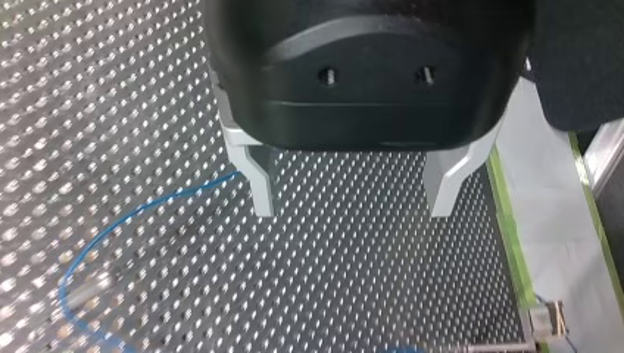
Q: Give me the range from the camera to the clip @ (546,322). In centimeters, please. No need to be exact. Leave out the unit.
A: 53
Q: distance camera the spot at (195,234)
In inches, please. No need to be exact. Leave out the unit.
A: 18
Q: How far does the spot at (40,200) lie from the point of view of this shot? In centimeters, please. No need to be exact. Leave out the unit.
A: 38
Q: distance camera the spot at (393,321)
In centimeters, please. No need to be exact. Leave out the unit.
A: 58
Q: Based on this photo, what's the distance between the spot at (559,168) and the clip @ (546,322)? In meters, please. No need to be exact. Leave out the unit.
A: 0.44
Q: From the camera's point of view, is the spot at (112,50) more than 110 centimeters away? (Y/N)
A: N
